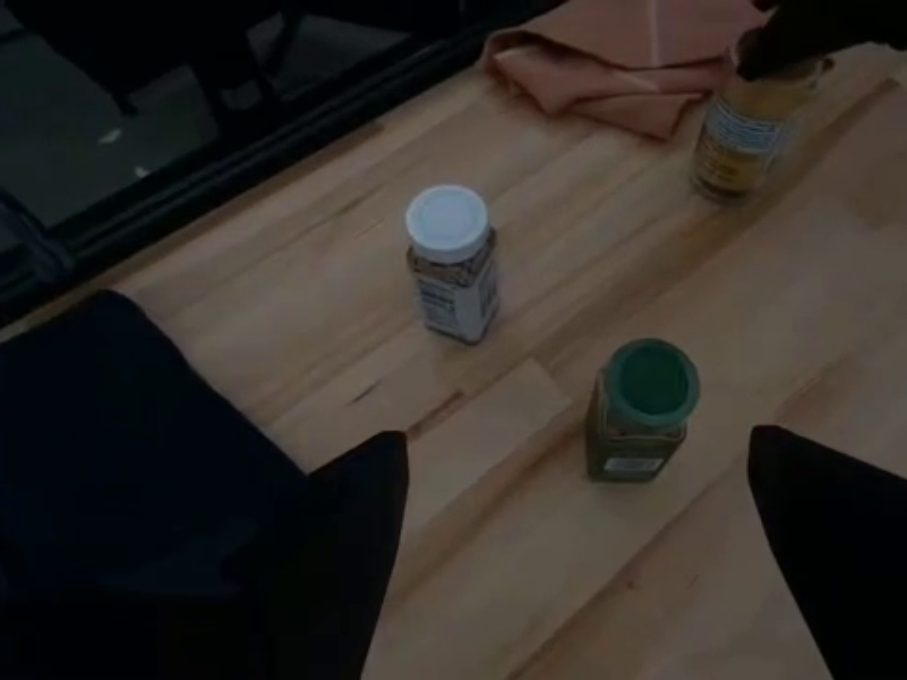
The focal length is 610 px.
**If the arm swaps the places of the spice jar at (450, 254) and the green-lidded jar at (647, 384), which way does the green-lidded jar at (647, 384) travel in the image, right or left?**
left

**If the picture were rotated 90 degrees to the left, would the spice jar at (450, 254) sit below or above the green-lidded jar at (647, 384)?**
below

